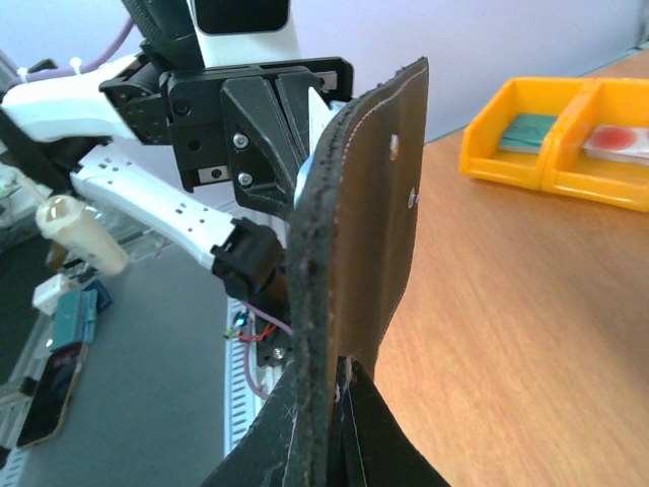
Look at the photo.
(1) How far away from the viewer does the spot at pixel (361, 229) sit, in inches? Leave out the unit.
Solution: 3.8
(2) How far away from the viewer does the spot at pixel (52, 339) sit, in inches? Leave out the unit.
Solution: 27.8
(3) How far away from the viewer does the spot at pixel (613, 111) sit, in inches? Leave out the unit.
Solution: 21.7
